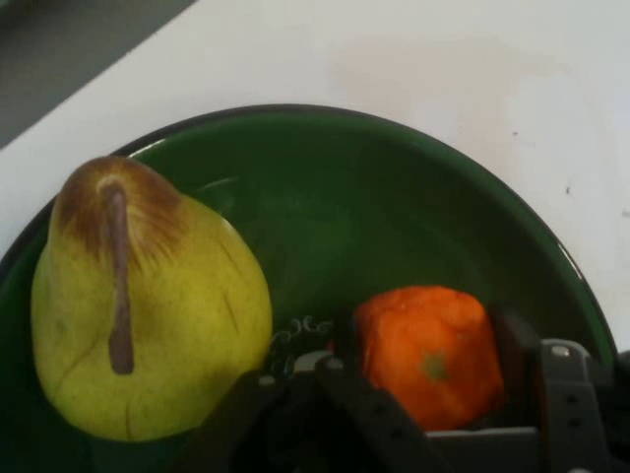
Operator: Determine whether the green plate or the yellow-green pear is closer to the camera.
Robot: the yellow-green pear
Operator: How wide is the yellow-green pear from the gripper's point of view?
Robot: 7.4cm
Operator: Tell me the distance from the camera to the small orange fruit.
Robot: 16.1cm
